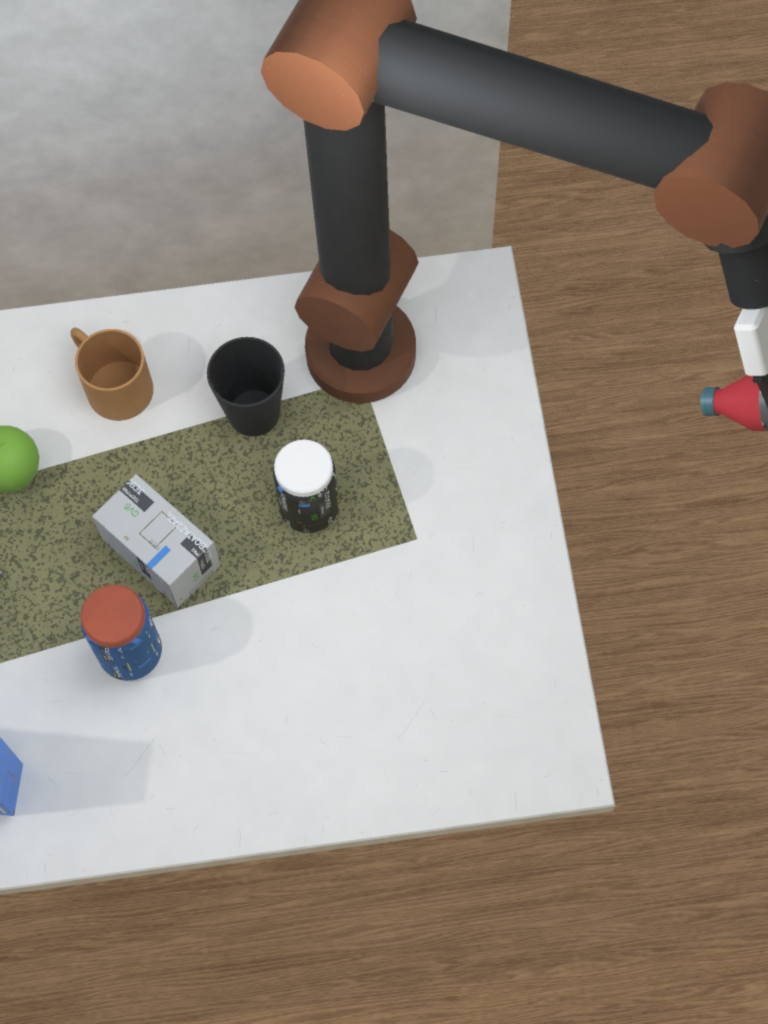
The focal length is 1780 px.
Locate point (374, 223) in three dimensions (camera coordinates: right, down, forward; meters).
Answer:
(-0.010, -0.295, 1.818)

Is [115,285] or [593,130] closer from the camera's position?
[593,130]

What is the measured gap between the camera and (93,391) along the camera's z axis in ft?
6.772

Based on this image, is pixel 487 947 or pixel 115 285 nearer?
pixel 115 285

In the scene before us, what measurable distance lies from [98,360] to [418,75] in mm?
707

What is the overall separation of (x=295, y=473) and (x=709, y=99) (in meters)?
0.618

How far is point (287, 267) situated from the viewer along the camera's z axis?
8.169 ft

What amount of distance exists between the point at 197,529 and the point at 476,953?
41.48 inches

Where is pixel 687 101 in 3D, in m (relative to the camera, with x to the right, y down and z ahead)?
(0.564, -0.763, 3.309)

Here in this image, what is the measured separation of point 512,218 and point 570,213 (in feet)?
0.346

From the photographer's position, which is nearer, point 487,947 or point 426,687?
point 426,687

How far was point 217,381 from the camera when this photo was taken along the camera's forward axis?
2064mm

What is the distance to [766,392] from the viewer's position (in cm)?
174.3

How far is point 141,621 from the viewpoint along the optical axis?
6.217 ft

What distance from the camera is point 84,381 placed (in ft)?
6.749

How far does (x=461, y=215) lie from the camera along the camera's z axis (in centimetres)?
242.3

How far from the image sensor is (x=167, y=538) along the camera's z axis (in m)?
1.990
